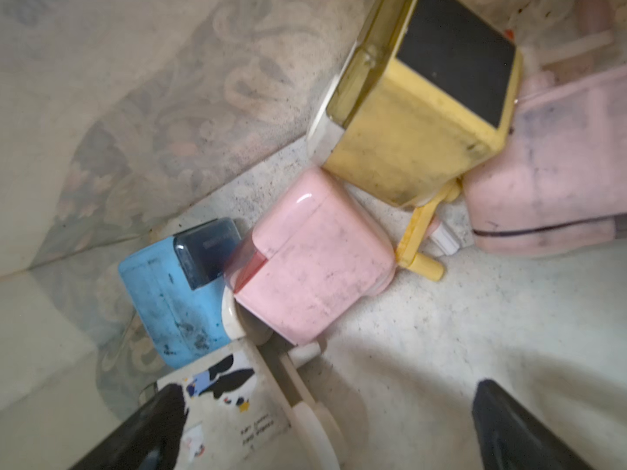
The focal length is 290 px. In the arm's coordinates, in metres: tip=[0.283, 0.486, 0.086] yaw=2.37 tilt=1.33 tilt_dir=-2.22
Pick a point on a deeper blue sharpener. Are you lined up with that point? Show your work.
Deeper blue sharpener: at (172, 274)
Going straight down, the gripper lands at: (394, 461)
Gap right in the picture: about -0.090 m
Gap up in the picture: about 0.075 m
Picture right, in the arm's axes = (cos(yaw), sin(yaw)) = (cos(2.37), sin(2.37)) = (-0.717, 0.697)
Picture up, in the arm's axes = (-sin(yaw), cos(yaw)) = (-0.697, -0.717)
Move = gap right * picture right + gap up * picture up = -0.090 * (-0.717, 0.697) + 0.075 * (-0.697, -0.717) = (0.012, -0.117) m
Goal = tip + move = (0.283, 0.486) + (0.012, -0.117) = (0.295, 0.369) m
Length of the move = sqrt(0.012^2 + (-0.117)^2) = 0.118 m
Lined up (within 0.02 m)? 0.118 >= 0.02, so no
